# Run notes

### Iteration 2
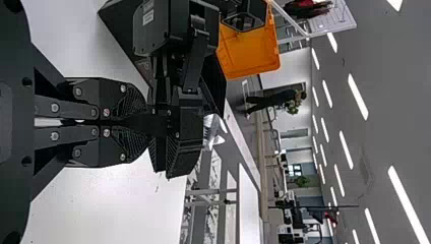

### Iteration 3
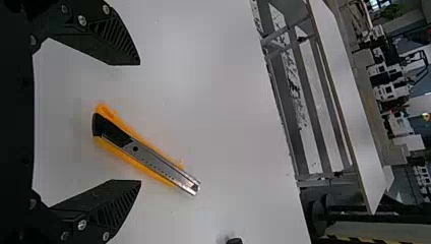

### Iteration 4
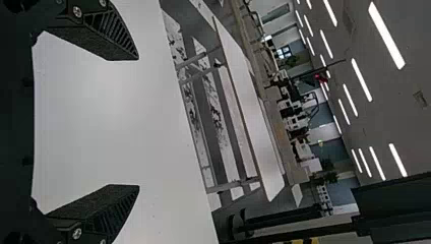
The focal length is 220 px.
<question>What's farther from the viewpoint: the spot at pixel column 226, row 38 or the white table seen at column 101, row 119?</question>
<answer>the spot at pixel column 226, row 38</answer>
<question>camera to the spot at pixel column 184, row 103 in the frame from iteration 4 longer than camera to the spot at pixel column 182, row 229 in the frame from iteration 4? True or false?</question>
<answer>true</answer>
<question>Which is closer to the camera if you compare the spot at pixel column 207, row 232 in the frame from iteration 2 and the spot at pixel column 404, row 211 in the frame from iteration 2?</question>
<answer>the spot at pixel column 207, row 232 in the frame from iteration 2</answer>
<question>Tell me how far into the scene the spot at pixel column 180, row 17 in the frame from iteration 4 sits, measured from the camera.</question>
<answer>2.97 meters</answer>
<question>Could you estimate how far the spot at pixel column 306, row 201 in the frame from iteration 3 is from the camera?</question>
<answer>2.20 meters</answer>
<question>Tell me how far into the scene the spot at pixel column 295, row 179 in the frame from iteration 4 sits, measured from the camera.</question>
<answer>6.34 meters</answer>
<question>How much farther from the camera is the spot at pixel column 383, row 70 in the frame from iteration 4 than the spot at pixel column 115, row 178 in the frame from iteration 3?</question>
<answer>4.17 meters</answer>
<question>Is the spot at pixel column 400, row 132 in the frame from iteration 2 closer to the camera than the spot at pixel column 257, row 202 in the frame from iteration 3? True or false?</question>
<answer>false</answer>
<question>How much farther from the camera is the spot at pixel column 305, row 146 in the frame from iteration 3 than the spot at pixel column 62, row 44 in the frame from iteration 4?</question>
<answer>2.11 meters</answer>
